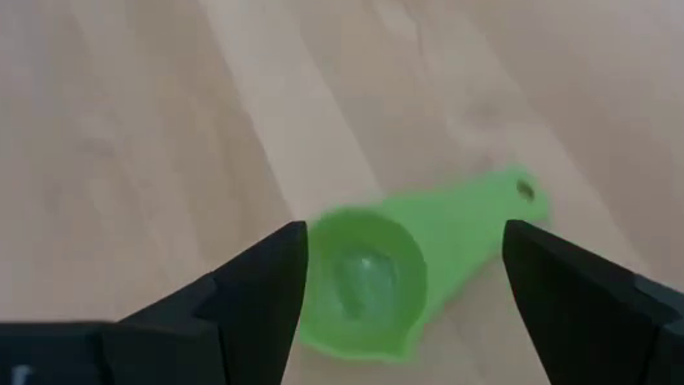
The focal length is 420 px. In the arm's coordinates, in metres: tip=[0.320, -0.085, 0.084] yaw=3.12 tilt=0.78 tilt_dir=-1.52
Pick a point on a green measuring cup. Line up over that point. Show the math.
Green measuring cup: at (363, 326)
Going straight down, the gripper lands at: (402, 270)
Offset right in the image ≈ -0.014 m
Offset up in the image ≈ -0.020 m
Image right, in the arm's axes = (cos(yaw), sin(yaw)) = (cos(3.12), sin(3.12)) = (-1.000, 0.022)
Image up, in the arm's axes = (-sin(yaw), cos(yaw)) = (-0.022, -1.000)
Move = offset right × image right + offset up × image up = -0.014 × (-1.000, 0.022) + (-0.020) × (-0.022, -1.000) = (0.014, 0.020) m
Target = tip + move = (0.320, -0.085) + (0.014, 0.020) = (0.334, -0.065) m
Length of the move = √(0.014² + 0.020²) = 0.024 m
Lined up before the move (within 0.02 m)? 0.024 ≥ 0.02, so no
